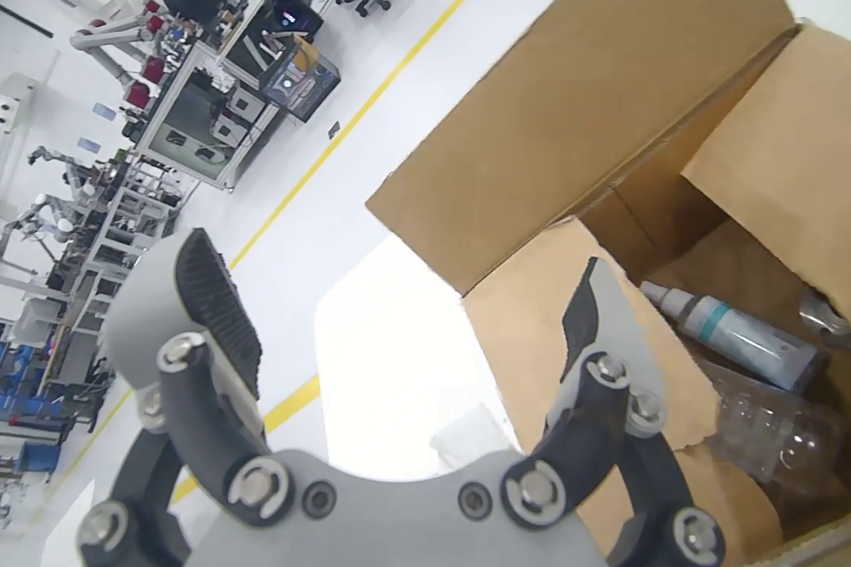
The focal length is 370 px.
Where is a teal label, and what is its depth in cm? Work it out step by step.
Location: (718, 323)
Edge pixels: (699, 340), (725, 304)
Apparent size = √((725 - 699)² + (340 - 304)²) = 44 px
Actual size ≈ 3.7 cm
Distance from the camera = focal length · actual size / apparent size = 370 · 3.7 / 44 = 31.1 cm
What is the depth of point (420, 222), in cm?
29.6
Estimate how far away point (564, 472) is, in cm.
6.4
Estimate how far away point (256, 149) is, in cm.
348.4
